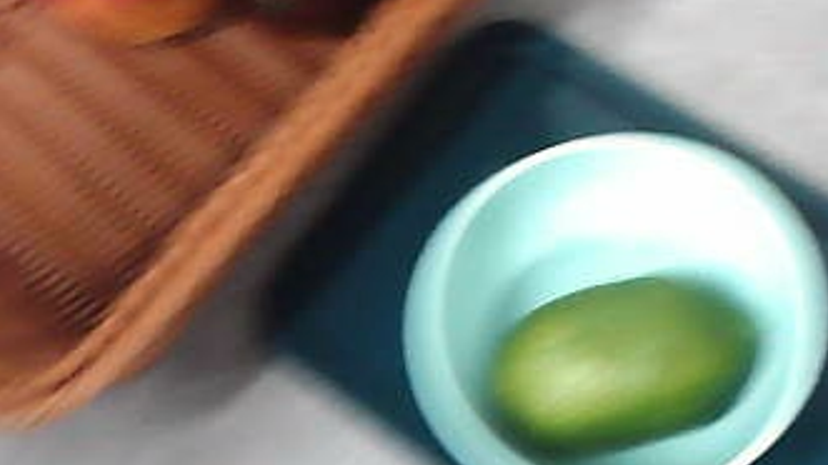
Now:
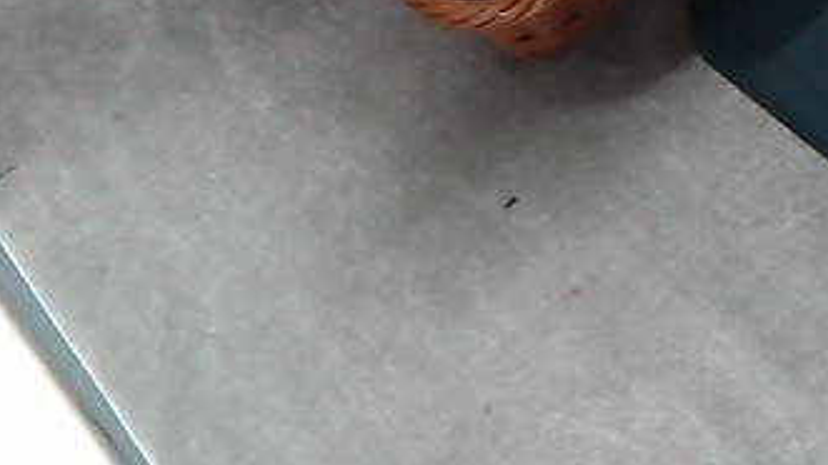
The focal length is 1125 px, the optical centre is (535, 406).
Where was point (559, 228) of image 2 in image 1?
out of view
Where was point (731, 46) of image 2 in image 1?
[308, 348]
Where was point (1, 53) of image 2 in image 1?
out of view
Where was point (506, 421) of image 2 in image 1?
out of view
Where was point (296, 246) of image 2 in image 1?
out of view
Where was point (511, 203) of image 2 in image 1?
out of view
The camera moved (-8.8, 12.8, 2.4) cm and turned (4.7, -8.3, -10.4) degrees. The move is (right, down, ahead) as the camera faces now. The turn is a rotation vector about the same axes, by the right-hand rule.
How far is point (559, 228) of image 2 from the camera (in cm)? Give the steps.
Match in image 1: out of view, so can't triangulate
Depth by eye ≈ 38.3 cm
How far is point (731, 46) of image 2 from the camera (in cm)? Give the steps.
Match in image 1: (308, 348)
Lens distortion: small
Without the rotation = (308, 348) rotated by (-4.7, 8.3, 10.4) degrees = (479, 416)
Parallax in y = 416 - 46 = 370 px
Pixels from centre = 416 - 406 = 10 px
Depth = (focal length × move down - pixels from centre × move ahead) / parallax = (1125 × 12.8 - 10 × 2.4) / 370 = (14400 - 24) / 370 = 14376 / 370 = 38.9 cm
